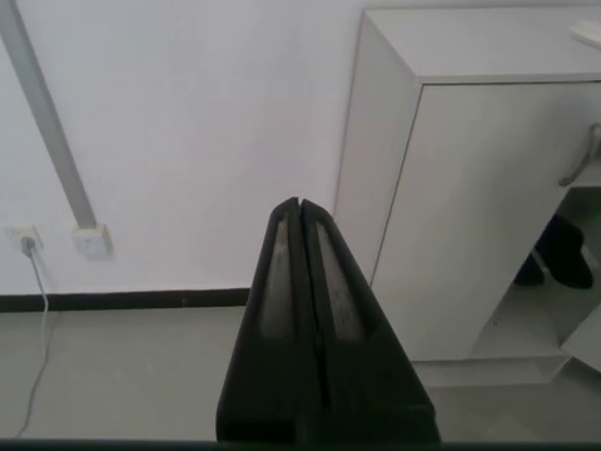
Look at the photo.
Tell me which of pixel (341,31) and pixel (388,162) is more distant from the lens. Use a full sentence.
Measured from the camera, the farther of pixel (341,31) and pixel (388,162) is pixel (341,31).

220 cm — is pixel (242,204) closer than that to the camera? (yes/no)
Yes

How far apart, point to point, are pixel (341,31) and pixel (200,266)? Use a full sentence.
A string stretched from pixel (341,31) to pixel (200,266) would measure 71.2 cm.

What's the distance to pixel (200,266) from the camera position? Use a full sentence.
Seen from the camera, pixel (200,266) lies at a depth of 116.4 cm.

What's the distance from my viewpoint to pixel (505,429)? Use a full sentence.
Looking through the camera, pixel (505,429) is about 110.1 cm away.

